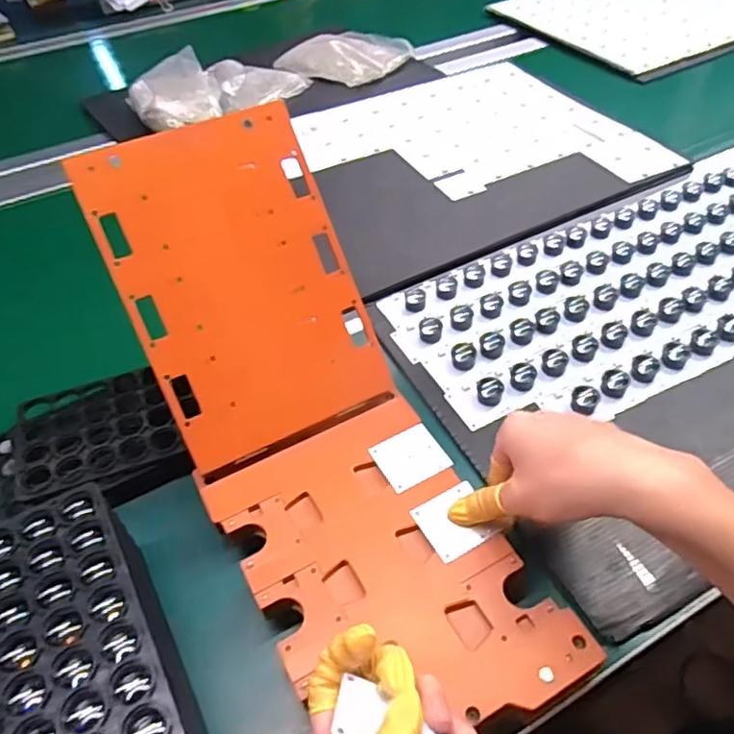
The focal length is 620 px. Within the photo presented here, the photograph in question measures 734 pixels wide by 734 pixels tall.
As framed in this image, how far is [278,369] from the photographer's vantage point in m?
0.46

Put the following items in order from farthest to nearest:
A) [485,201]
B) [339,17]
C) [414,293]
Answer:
[339,17]
[485,201]
[414,293]

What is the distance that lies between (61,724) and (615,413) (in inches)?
16.73

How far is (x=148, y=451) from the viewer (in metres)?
0.48

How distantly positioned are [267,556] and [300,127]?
616 millimetres

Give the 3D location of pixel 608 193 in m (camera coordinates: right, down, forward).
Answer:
(0.281, -0.202, 0.717)

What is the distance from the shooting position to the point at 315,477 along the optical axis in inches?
17.73

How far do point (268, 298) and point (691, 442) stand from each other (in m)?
0.34

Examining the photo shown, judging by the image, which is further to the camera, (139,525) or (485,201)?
(485,201)

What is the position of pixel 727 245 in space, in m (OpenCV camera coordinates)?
(0.368, -0.124, 0.628)

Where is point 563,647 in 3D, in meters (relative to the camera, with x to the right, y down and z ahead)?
(0.115, 0.164, 0.363)

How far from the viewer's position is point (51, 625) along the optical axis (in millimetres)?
334

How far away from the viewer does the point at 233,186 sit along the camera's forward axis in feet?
1.48

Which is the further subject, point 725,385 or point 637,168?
point 637,168

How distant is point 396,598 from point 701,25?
1.09 meters

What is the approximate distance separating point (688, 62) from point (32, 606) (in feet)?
3.61

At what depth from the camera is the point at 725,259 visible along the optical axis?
627 millimetres

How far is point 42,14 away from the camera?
121.7cm

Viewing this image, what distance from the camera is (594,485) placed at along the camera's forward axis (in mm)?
343

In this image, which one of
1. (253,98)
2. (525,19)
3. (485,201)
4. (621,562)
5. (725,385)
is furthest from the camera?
(525,19)

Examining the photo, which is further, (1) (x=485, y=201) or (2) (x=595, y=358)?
(1) (x=485, y=201)

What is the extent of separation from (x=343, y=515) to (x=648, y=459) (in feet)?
0.66

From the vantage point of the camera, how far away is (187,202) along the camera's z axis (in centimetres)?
44.0
